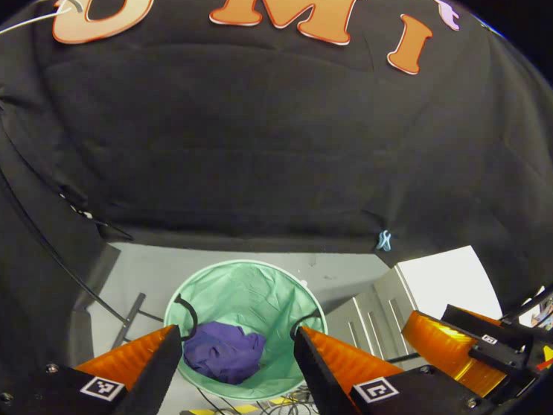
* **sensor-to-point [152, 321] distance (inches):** 27.4
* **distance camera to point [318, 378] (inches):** 3.4
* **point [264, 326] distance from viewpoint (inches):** 26.9
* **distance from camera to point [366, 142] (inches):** 27.2
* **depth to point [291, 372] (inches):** 16.0
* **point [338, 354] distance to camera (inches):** 4.0
